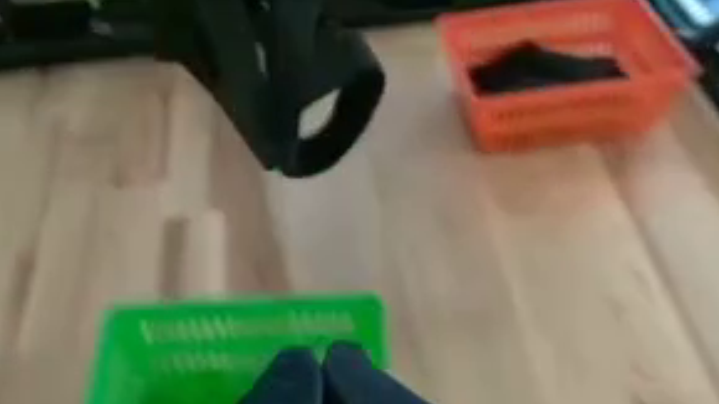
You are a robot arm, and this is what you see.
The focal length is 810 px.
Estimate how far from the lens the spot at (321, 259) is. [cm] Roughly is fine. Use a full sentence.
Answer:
The scene depth at the spot at (321, 259) is 53 centimeters.
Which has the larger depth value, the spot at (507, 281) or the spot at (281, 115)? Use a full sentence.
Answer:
Of the spot at (507, 281) and the spot at (281, 115), the more distant from the viewpoint is the spot at (507, 281).
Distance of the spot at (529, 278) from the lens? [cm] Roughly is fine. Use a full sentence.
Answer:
Along the camera's viewing axis, the spot at (529, 278) is 51 centimeters out.
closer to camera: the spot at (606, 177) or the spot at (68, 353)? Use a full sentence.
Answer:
Measured from the camera, the closer of the spot at (606, 177) and the spot at (68, 353) is the spot at (68, 353).
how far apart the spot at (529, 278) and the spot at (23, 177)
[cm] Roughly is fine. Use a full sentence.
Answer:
A string stretched from the spot at (529, 278) to the spot at (23, 177) would measure 38 centimeters.
